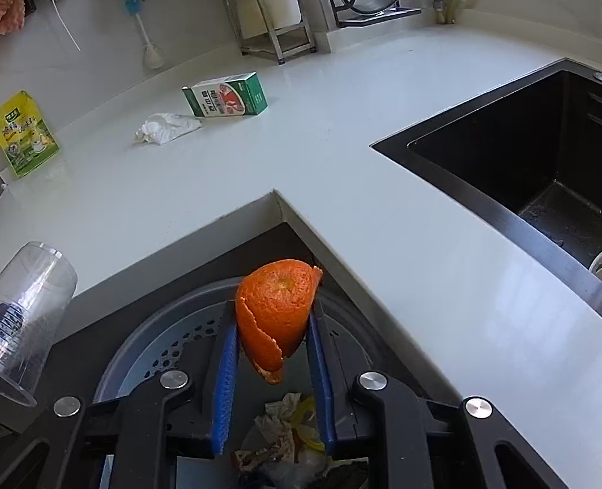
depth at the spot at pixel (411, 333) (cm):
16.9
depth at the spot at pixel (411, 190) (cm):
24.8
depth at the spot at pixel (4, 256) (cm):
35.1
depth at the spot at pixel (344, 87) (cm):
42.4
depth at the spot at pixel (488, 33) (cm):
51.3
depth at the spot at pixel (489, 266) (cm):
18.4
